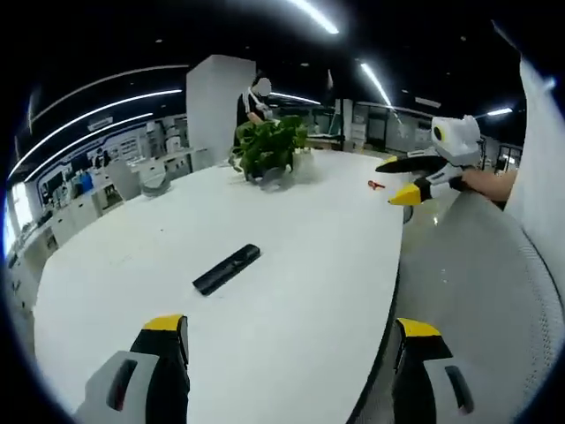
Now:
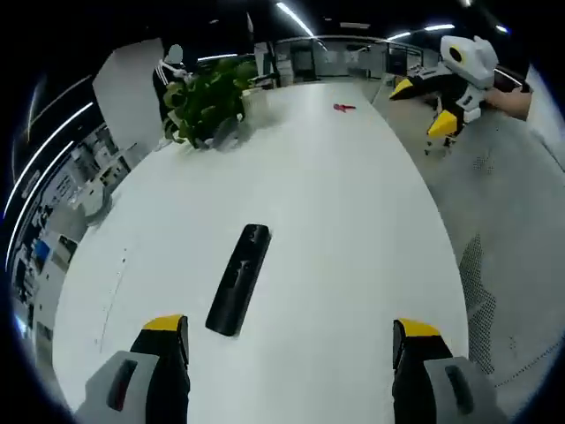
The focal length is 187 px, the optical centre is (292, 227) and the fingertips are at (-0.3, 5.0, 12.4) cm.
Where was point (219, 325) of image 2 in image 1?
[202, 286]
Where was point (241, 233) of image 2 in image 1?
[243, 246]
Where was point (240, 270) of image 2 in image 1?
[230, 265]
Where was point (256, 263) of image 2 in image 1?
[241, 266]
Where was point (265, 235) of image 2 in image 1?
[256, 253]
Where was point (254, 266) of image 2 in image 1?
[239, 267]
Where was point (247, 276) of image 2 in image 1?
[232, 269]
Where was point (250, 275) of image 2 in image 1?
[234, 270]
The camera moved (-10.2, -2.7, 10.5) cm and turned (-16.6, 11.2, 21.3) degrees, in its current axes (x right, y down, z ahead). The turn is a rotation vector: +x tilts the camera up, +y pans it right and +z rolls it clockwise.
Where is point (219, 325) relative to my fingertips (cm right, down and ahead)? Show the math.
Match in image 1: (202, 286)
Lens distortion: significant, but it mostly cancels in the depth
With the camera's turn undone = (202, 286) rotated by (16.6, -11.2, -21.3) degrees = (181, 270)
Shift in y = 270 - 325 = -55 px
Pixels from centre = 270 - 227 = 43 px
Depth = (focal length * move down - pixels from centre * move ahead) / shift = (187 * (-2.7) - 43 * 10.5) / (-55) = (-504.9 - 451.5) / (-55) = -956.4 / (-55) = 17.4 cm
Right of the camera ~ -8.0 cm
Down from the camera ~ 10.8 cm
Offset = (right, down, depth) - fingertips = (-8.0, 10.8, 17.4) - (-0.3, 5.0, 12.4) = (-7.7, 5.8, 5.0) cm
Between the fingers? no
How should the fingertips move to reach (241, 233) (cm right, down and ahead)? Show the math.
Match in image 1: (243, 246)
Lens distortion: small
With the camera's turn undone = (243, 246) rotated by (16.6, -11.2, -21.3) degrees = (203, 217)
Shift in x = 203 - 241 = -38 px
Pixels from centre = 203 - 292 = -89 px
Depth = (focal length * move right - pixels from centre * move ahead) / shift = (187 * (-10.2) - (-89) * 10.5) / (-38) = (-1907.4 - (-934.5)) / (-38) = -972.9 / (-38) = 25.6 cm
Right of the camera ~ -7.2 cm
Down from the camera ~ 0.9 cm
Offset = (right, down, depth) - fingertips = (-7.2, 0.9, 25.6) - (-0.3, 5.0, 12.4) = (-6.9, -4.1, 13.2) cm
Between the fingers? no
